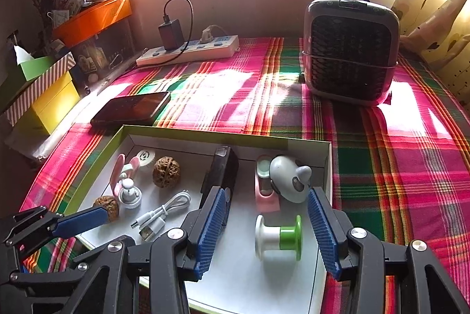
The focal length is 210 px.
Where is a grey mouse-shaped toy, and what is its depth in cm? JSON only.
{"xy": [290, 180], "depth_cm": 16.3}
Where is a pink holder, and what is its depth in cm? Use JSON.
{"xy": [264, 194], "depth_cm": 16.4}
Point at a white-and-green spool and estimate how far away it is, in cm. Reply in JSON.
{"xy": [278, 238], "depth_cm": 13.2}
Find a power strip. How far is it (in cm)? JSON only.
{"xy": [190, 50], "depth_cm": 41.9}
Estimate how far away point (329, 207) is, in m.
0.097
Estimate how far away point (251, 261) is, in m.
0.144
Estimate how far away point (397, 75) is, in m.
0.329
